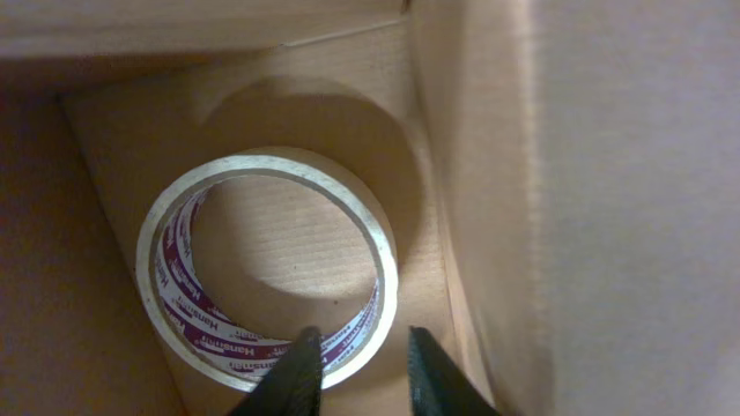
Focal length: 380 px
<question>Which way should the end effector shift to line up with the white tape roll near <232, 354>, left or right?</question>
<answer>Left.</answer>
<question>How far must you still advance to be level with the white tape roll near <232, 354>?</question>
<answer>34mm.</answer>
